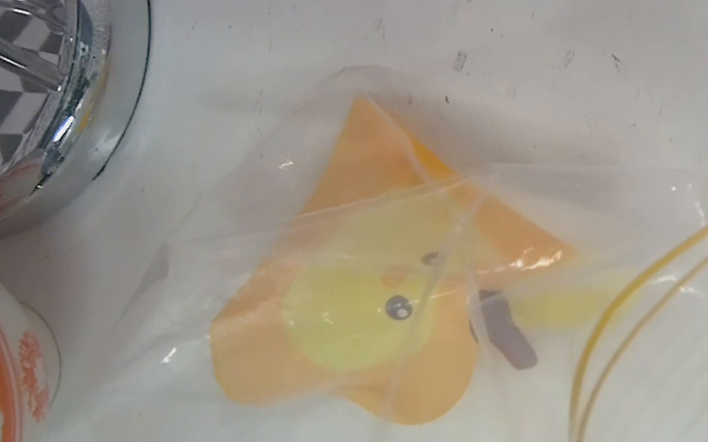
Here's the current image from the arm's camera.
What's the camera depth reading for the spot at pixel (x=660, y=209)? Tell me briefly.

Close to 0.186 m.

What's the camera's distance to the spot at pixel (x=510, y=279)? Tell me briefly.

0.204 m, roughly.

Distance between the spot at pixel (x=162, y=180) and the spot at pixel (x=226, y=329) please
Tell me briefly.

About 0.064 m.

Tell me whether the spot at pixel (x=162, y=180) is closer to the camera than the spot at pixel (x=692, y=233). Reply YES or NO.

NO.

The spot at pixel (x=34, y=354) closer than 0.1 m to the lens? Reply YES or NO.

NO.

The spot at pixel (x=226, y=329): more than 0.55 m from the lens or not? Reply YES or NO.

NO.

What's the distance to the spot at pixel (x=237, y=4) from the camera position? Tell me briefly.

Looks like 0.245 m.

